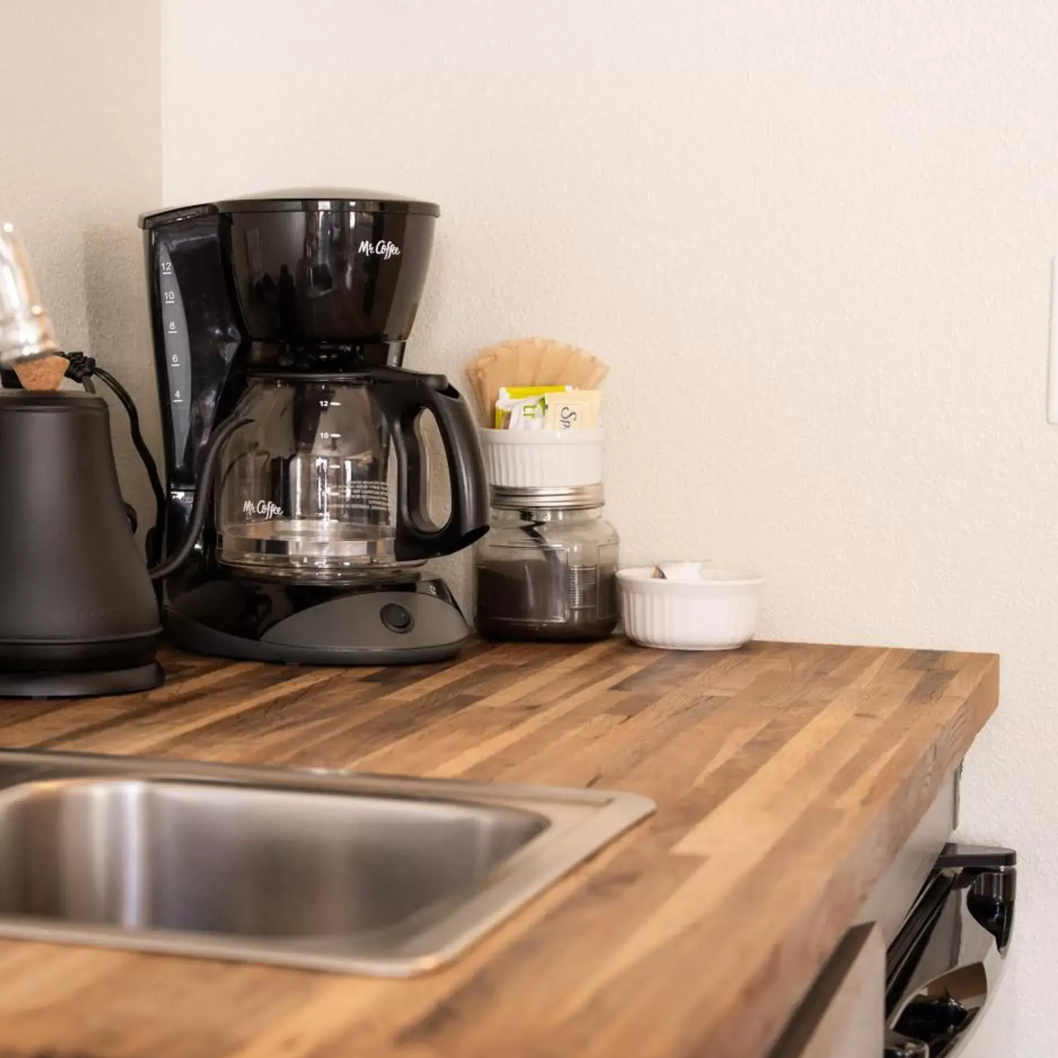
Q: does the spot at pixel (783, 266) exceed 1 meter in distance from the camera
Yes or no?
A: Yes
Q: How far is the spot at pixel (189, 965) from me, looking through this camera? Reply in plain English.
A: The distance between the lens and the spot at pixel (189, 965) is 1.22 meters.
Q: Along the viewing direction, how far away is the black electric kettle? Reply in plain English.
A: As far as I can tell, the black electric kettle is 1.71 meters from the camera.
